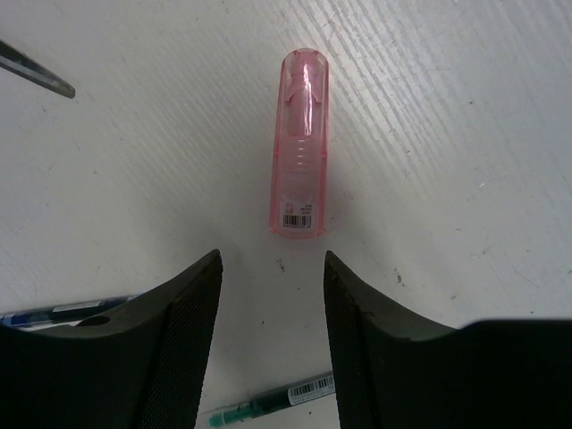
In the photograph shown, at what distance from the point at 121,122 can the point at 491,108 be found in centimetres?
17.4

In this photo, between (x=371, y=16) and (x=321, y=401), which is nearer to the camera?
(x=371, y=16)

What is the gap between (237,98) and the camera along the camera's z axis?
16.4 cm

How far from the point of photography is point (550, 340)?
33mm

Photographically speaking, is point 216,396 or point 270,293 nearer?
point 270,293

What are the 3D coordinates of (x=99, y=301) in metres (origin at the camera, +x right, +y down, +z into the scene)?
(-0.109, 0.048, 0.202)

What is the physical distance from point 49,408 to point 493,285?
0.193 m

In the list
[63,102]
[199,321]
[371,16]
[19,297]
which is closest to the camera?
[199,321]

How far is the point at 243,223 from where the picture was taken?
18.2 centimetres

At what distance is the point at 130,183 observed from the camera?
0.594 feet

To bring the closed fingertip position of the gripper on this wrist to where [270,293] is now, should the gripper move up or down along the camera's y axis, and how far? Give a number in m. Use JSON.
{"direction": "down", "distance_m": 0.024}

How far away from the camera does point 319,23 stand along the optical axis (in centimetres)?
15.2

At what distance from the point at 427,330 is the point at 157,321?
0.058m

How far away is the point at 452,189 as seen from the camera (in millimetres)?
168

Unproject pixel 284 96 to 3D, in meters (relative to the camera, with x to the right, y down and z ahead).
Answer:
(-0.001, -0.055, 0.155)

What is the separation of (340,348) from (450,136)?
0.115 m

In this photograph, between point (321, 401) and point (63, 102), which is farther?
point (321, 401)

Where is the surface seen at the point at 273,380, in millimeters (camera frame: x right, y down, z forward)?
(-8, 96, 208)

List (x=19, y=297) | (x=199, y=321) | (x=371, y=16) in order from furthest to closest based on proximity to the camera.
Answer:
1. (x=19, y=297)
2. (x=371, y=16)
3. (x=199, y=321)

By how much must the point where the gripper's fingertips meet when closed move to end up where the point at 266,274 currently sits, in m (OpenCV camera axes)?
(-0.004, 0.013, 0.040)

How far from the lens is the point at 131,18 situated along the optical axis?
0.158 metres

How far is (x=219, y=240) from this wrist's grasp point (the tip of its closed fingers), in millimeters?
47

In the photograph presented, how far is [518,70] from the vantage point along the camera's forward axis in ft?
0.494

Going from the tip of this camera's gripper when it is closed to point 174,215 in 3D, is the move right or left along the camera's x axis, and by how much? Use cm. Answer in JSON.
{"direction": "left", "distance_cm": 5.2}

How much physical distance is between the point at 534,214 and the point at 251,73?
15.1 cm

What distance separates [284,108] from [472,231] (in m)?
0.110

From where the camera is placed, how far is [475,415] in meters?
0.036
